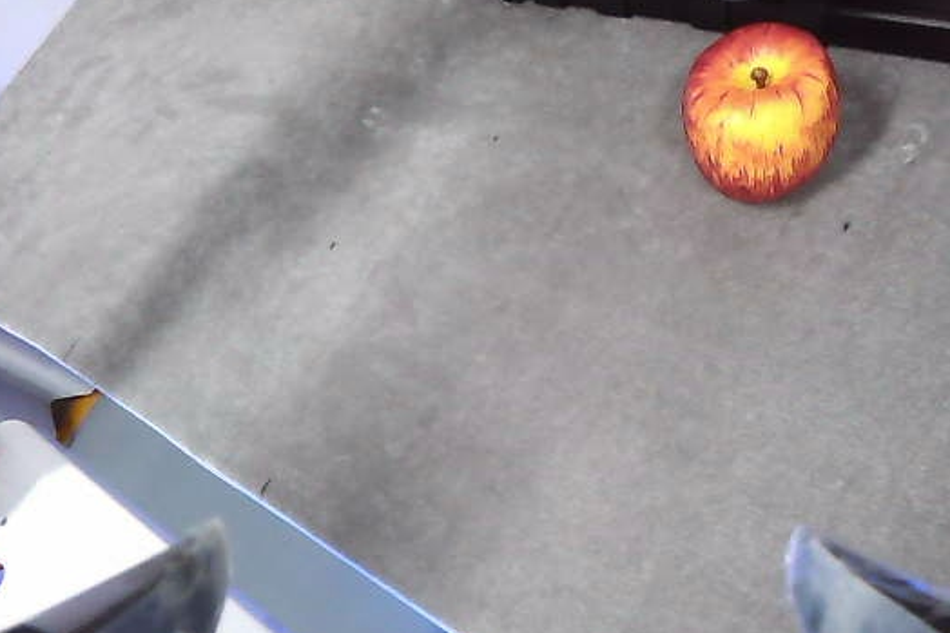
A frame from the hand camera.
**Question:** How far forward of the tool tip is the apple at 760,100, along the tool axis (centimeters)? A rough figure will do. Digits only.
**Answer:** 26

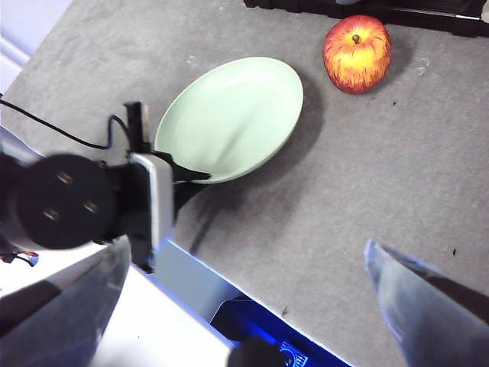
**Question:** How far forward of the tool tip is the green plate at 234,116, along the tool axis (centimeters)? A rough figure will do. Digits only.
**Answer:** 34

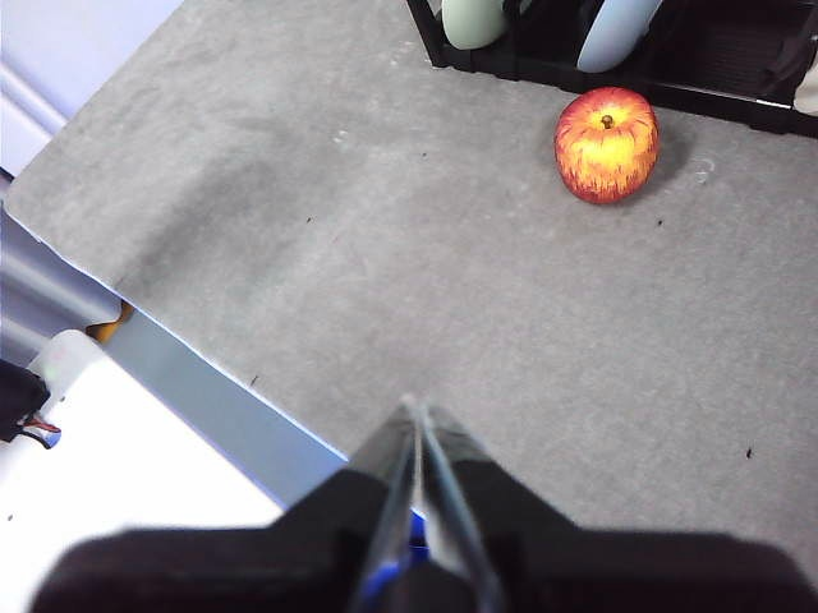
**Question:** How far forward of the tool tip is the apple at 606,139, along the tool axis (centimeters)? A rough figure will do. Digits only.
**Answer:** 27

